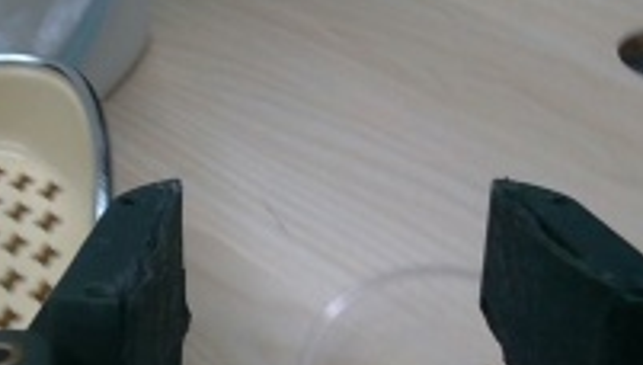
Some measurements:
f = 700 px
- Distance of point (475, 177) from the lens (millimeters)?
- Looks like 341 millimeters.
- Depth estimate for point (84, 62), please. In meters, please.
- Close to 0.354 meters.
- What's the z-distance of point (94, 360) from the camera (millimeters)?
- The camera is 70 millimeters from point (94, 360).
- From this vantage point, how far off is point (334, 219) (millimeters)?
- Approximately 325 millimeters.
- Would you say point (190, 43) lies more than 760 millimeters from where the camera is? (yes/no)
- no
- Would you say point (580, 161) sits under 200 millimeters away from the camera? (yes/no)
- no
